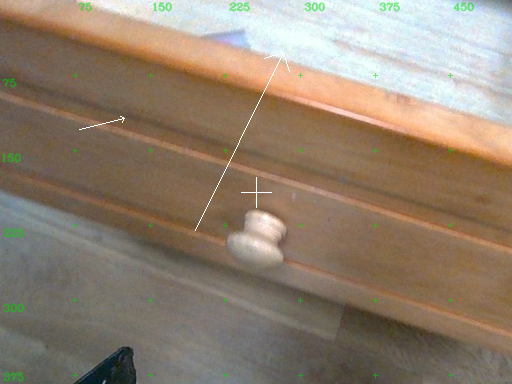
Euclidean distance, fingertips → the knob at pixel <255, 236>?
Roughly 0.095 m.
